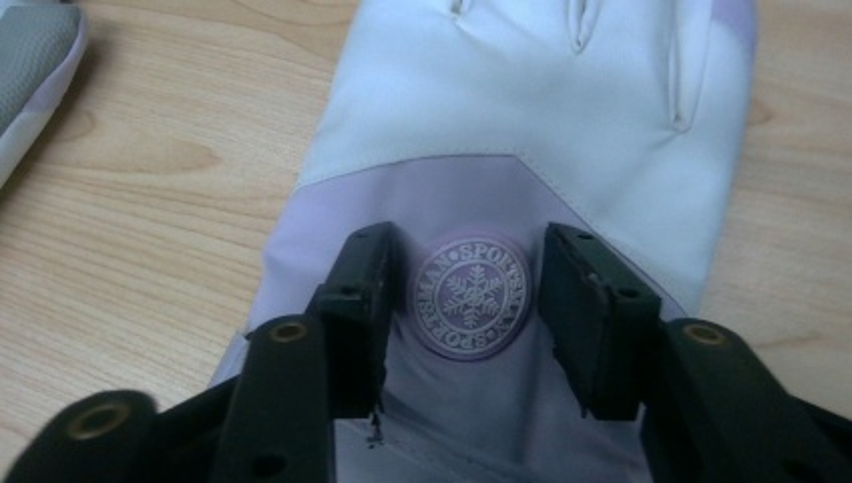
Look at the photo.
Input: Test: the round snowflake badge width greater than 1.1 centimetres?
Output: yes
Input: Tell me the distance from the viewpoint to the round snowflake badge. Spell it out.
Output: ten centimetres
